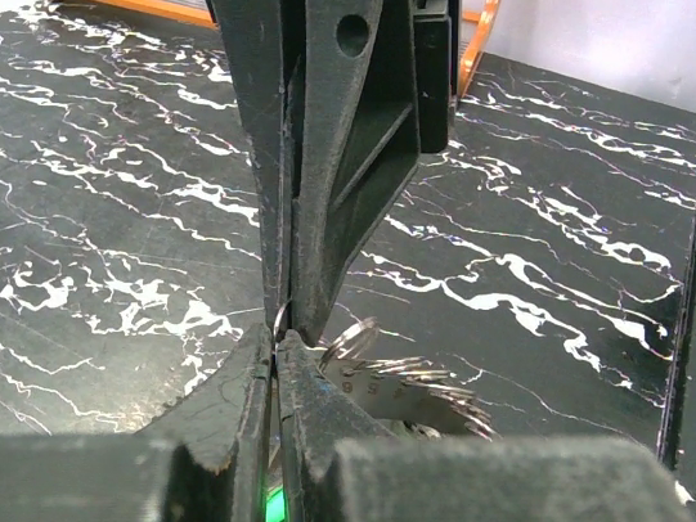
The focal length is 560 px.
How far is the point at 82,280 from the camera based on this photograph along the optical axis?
315 mm

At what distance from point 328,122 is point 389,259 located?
23.2 centimetres

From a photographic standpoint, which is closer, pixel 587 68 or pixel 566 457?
pixel 566 457

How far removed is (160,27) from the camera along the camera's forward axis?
59.5 cm

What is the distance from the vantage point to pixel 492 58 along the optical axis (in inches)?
25.07

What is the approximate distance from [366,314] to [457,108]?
28.7 centimetres

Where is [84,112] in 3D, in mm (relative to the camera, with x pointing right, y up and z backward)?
(-224, 127, -451)

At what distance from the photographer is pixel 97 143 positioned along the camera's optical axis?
420 mm

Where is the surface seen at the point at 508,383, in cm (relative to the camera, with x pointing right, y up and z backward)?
(8.5, -6.6, -30.9)

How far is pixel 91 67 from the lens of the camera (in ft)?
1.67

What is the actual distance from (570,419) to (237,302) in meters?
0.19

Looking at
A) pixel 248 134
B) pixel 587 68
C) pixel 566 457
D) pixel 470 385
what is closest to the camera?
pixel 566 457

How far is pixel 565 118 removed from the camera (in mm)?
550

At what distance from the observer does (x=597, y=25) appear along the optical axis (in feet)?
2.11

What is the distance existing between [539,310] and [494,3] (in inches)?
14.47

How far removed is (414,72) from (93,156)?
32.3cm

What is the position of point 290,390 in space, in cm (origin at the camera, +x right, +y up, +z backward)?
(-1.0, -2.3, -9.6)

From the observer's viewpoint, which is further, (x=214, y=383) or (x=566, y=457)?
(x=214, y=383)

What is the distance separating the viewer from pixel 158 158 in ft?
1.36

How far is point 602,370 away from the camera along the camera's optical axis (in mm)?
326

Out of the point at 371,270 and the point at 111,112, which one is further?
the point at 111,112

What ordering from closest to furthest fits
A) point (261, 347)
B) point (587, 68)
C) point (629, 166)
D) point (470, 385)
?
1. point (261, 347)
2. point (470, 385)
3. point (629, 166)
4. point (587, 68)

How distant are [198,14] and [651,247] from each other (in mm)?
473
